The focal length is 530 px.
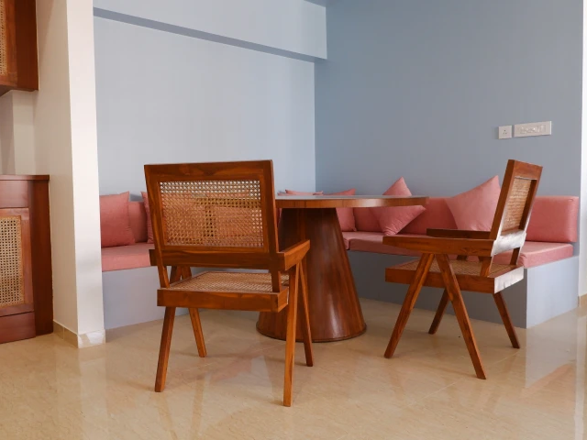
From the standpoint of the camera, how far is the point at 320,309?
2.87 meters

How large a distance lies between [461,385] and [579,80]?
252 centimetres

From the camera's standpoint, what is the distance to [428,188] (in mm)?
4611

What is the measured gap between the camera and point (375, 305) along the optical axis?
380 cm

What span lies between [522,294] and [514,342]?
1.72 feet

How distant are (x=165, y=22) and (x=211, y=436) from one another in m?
3.31

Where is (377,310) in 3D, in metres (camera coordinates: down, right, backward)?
(0.61, 0.57, -3.65)

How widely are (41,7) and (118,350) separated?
1958 mm

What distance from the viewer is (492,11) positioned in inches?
164

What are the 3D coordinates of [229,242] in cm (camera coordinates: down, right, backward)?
(9, -24, -201)

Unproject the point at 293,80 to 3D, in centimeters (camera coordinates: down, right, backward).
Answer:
(-140, 0, -534)

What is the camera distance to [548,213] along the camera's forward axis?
12.4 feet

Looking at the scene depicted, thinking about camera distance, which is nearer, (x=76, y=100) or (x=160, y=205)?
(x=160, y=205)

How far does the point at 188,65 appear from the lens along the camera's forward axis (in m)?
4.44

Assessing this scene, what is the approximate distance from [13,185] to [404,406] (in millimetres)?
2284

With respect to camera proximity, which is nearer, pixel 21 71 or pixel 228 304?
pixel 228 304

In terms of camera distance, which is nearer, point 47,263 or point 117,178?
point 47,263

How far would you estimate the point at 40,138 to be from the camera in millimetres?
3054

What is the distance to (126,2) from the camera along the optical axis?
12.5ft

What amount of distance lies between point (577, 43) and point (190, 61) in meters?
2.90

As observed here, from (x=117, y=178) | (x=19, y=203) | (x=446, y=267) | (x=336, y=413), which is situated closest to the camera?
(x=336, y=413)

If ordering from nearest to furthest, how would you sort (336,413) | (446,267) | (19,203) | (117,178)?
(336,413) → (446,267) → (19,203) → (117,178)

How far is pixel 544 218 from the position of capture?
3.79 metres
